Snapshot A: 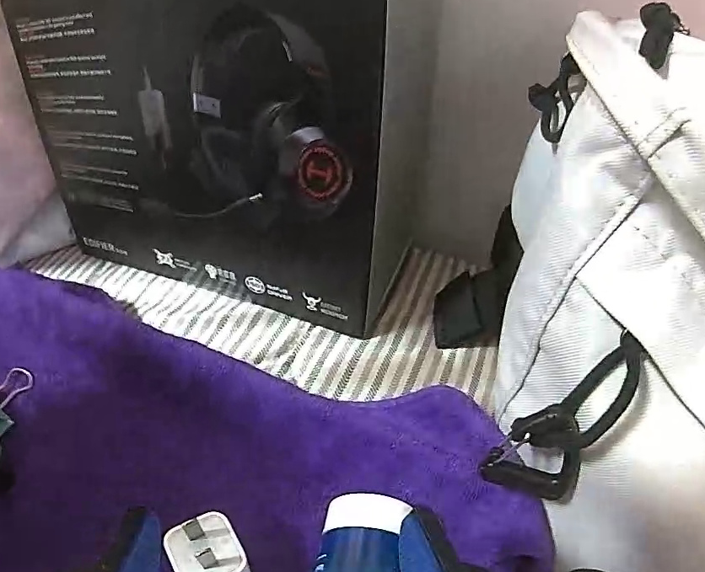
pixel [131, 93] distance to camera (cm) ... 22.6
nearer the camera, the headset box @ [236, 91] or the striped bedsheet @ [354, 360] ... headset box
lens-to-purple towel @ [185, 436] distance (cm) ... 22.5
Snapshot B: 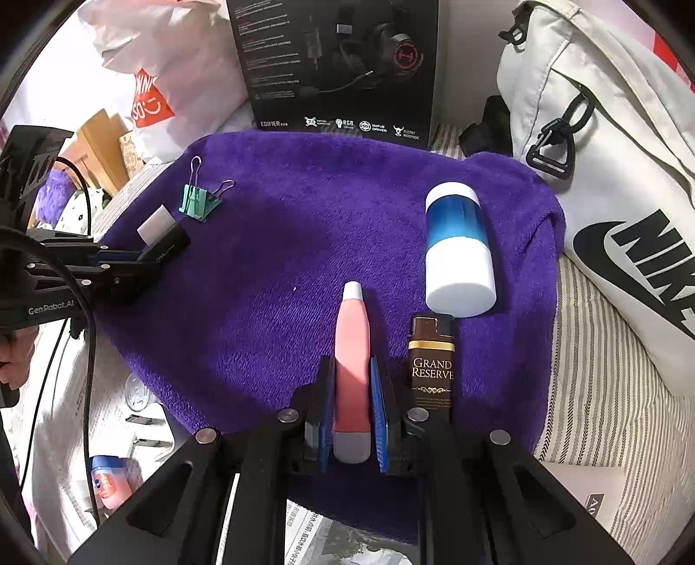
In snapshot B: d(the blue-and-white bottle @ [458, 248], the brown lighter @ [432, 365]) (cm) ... 5.6
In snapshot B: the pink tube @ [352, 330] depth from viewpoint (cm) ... 12.6
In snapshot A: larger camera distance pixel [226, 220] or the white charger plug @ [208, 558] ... pixel [226, 220]
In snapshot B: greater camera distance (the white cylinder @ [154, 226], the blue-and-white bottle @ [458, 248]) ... white cylinder
